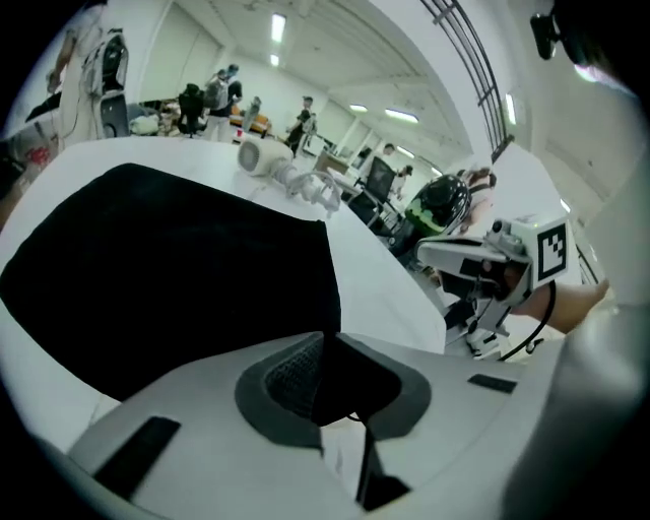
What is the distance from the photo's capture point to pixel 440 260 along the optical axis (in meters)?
0.158

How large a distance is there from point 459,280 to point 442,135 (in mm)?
4783

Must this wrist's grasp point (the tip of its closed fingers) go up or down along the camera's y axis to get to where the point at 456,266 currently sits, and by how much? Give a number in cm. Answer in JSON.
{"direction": "up", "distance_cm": 4.3}

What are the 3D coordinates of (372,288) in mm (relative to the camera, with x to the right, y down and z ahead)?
(73, 52, 245)

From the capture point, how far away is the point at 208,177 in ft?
0.635

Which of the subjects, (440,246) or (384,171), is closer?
(440,246)

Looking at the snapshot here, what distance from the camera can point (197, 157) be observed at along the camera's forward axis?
0.208 metres

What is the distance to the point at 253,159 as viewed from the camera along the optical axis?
9.57 inches

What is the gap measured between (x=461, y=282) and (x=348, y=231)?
23.4cm

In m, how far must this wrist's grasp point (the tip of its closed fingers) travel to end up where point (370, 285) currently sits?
0.151

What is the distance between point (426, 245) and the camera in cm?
16.9

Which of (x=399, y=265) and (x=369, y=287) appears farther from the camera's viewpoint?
(x=399, y=265)

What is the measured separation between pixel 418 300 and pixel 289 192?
1.177 ft

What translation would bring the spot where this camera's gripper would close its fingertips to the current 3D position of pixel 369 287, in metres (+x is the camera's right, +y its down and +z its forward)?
(0.058, -0.004, 0.131)

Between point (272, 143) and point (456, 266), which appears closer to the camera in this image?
point (456, 266)

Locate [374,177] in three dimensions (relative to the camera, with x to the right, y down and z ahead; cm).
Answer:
(47.8, -82.9, 145.3)

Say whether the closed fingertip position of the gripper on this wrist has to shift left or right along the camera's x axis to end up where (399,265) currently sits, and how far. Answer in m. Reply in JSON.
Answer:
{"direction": "right", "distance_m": 0.177}

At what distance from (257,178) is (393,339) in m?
0.368

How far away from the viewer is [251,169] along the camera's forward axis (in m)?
0.254

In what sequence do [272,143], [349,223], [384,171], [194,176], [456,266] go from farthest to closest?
[384,171]
[349,223]
[272,143]
[194,176]
[456,266]

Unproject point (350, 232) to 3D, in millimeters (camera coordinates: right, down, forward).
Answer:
(51, -57, 339)

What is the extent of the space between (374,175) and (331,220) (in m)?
1.439

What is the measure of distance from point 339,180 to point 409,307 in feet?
6.754

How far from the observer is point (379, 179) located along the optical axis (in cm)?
150.5

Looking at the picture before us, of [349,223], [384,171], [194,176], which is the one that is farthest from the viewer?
[384,171]

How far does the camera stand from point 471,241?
0.538 feet

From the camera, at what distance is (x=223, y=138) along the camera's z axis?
6.332 feet
